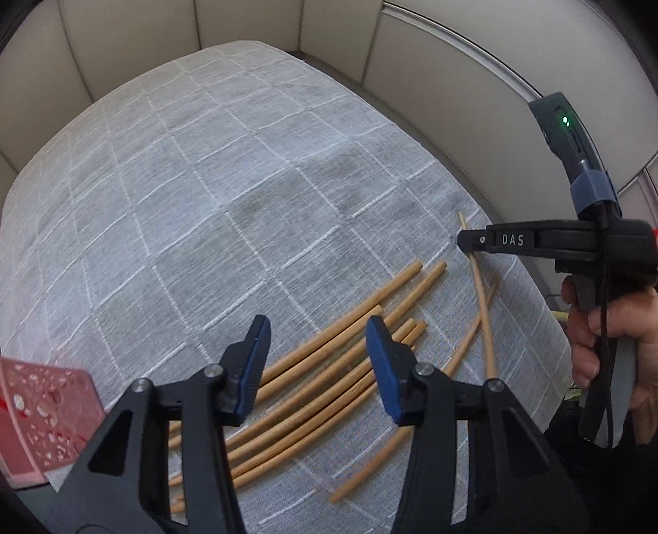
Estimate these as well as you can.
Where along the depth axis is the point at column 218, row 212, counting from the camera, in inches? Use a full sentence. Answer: The point at column 218, row 212 has a depth from the camera of 7.5 inches.
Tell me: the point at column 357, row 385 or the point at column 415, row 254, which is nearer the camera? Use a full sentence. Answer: Of the point at column 357, row 385 and the point at column 415, row 254, the one in front from the camera's view is the point at column 357, row 385.
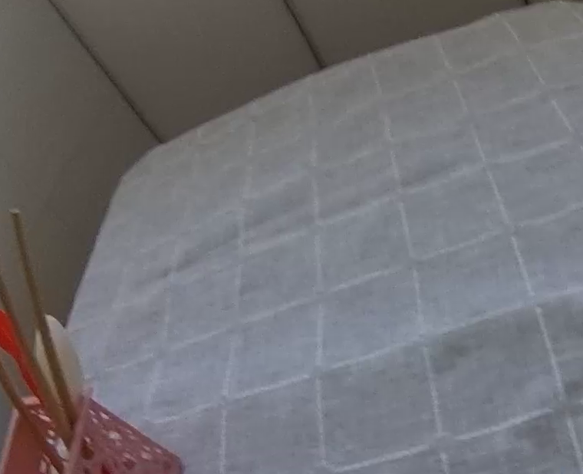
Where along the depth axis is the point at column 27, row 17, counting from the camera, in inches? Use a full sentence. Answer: The point at column 27, row 17 has a depth from the camera of 34.8 inches.
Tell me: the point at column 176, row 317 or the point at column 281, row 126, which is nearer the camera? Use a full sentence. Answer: Of the point at column 176, row 317 and the point at column 281, row 126, the one in front from the camera's view is the point at column 176, row 317.
